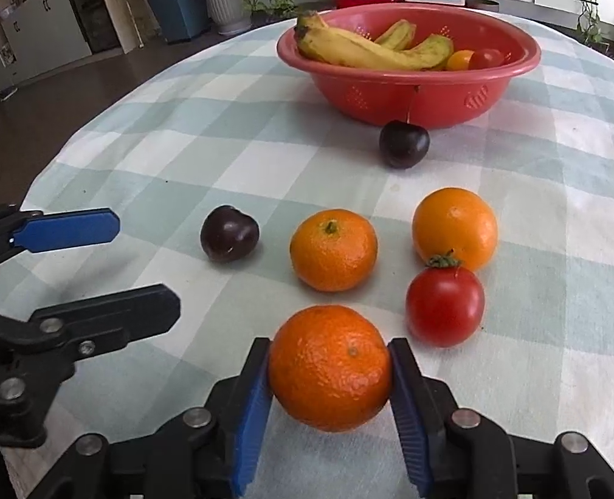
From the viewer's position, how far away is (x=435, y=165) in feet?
0.692

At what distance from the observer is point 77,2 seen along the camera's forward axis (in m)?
2.234

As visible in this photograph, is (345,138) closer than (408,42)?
Yes

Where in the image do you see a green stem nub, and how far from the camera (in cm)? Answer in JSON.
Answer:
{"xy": [332, 227], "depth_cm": 15.5}

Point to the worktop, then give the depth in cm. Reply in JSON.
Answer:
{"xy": [602, 258], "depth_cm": 14.8}

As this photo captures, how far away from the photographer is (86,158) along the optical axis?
1.002 ft

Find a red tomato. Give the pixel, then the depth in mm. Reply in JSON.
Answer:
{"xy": [445, 305], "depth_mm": 128}

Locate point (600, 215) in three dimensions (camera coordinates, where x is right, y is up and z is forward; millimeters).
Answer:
(166, 20, 164)

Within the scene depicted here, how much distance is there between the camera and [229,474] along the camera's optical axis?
0.209ft

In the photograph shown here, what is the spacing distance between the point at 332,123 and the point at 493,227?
15.4 centimetres

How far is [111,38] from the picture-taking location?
2.476 metres

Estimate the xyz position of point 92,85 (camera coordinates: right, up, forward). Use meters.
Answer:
(-1.565, 1.177, 2.179)

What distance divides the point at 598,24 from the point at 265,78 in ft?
6.089

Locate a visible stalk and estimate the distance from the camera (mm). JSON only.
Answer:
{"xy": [410, 110], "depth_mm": 208}

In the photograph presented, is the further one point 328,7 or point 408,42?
point 328,7

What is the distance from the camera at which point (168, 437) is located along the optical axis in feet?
0.227

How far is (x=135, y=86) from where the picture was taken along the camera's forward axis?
1875 mm

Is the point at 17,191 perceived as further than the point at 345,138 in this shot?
Yes

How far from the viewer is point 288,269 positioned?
0.182 m

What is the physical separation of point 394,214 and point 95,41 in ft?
11.654

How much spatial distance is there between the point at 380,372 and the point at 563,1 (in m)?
1.991
